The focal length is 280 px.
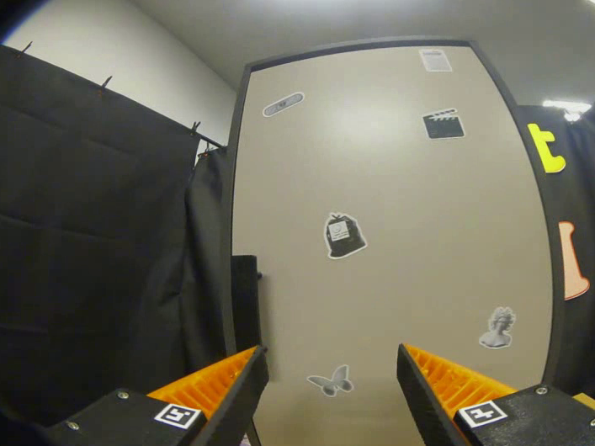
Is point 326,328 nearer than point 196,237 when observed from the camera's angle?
Yes

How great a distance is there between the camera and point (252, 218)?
0.317 meters

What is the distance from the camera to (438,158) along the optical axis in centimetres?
25.5

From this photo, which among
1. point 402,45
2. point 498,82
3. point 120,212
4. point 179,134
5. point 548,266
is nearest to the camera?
point 548,266

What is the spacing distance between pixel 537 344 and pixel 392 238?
0.225 m

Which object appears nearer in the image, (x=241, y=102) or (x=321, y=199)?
(x=321, y=199)

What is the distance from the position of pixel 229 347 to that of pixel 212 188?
1.090 m

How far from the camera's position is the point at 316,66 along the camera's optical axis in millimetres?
342

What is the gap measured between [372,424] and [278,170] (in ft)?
1.210

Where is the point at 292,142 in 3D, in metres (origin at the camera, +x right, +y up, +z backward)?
(-0.008, 0.114, -0.322)

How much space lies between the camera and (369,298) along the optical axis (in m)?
0.253

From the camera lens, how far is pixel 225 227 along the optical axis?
32.5 centimetres

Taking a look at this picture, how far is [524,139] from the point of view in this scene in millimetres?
216

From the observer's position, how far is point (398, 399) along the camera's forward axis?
21.6 cm

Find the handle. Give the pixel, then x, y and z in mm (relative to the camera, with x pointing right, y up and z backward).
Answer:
(244, 302), at (-57, -93, -265)

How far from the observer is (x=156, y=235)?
111.5cm

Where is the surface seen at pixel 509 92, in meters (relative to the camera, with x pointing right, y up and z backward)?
(0.272, 0.204, -0.228)

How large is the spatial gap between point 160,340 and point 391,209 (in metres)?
1.174
